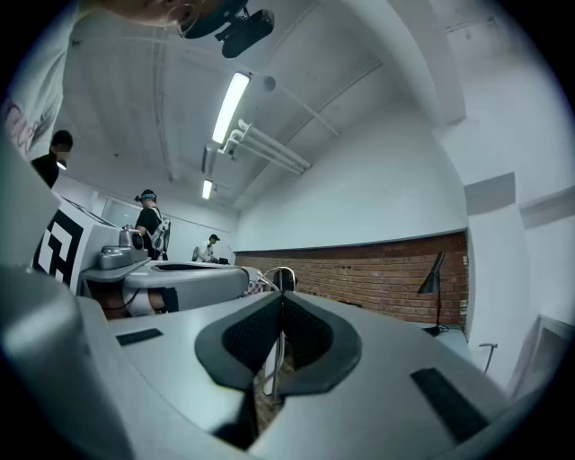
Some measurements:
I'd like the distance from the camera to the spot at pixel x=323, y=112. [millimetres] 1493 mm
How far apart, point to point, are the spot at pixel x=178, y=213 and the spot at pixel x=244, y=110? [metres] 4.157 m
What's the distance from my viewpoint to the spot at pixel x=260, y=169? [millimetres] 2872 mm
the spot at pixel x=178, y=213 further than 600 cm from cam No
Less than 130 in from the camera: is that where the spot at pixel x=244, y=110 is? Yes
